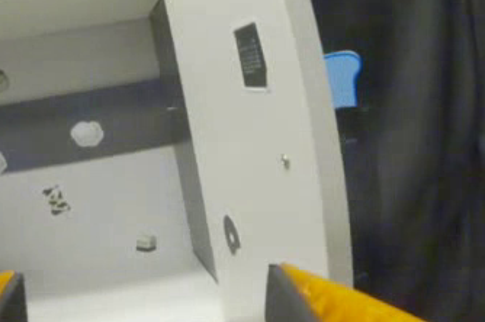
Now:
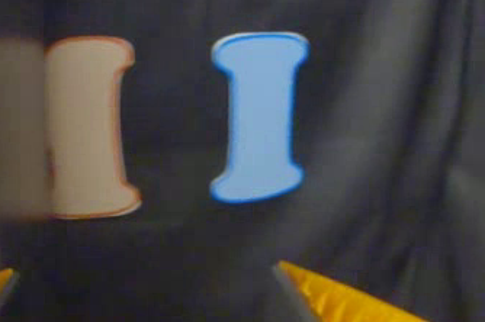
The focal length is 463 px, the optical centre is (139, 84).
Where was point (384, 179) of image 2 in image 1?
[434, 153]
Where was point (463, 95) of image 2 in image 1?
[478, 75]
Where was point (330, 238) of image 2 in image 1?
[405, 206]
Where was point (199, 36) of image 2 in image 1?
hidden
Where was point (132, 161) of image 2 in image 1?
hidden
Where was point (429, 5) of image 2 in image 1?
[440, 9]
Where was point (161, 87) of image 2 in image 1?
hidden
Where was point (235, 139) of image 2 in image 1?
hidden
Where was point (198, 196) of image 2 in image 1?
hidden
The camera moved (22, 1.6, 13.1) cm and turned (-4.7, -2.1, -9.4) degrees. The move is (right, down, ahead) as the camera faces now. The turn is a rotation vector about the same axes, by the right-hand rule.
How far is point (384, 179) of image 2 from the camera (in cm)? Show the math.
In image 1: (434, 153)
Lens distortion: too large to triangulate
Depth ≈ 75.2 cm
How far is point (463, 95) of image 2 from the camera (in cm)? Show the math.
In image 1: (478, 75)
Lens distortion: too large to triangulate
Depth ≈ 74.6 cm
